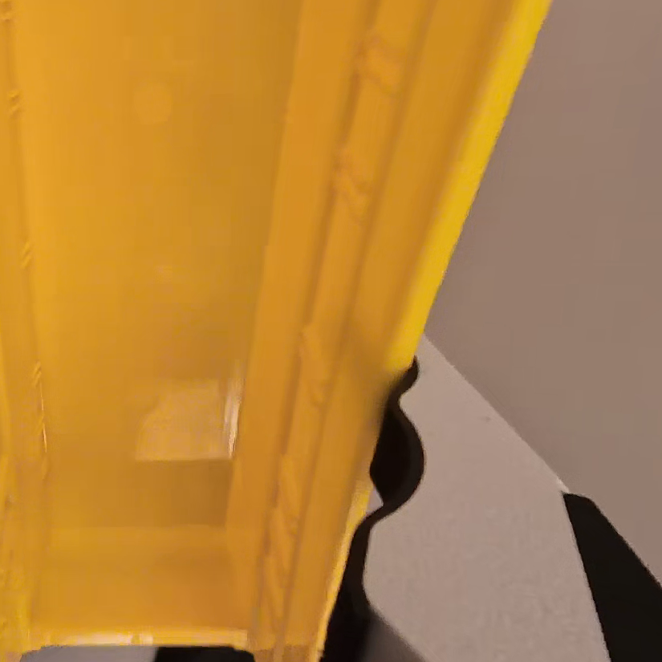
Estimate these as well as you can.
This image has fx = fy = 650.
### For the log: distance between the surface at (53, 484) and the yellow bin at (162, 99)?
About 0.150 m

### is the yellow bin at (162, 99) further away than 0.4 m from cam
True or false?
False

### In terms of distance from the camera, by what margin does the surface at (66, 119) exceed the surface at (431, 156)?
About 0.073 m

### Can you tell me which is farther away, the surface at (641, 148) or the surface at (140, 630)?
The surface at (641, 148)

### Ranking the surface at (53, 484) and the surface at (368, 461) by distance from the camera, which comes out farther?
The surface at (53, 484)

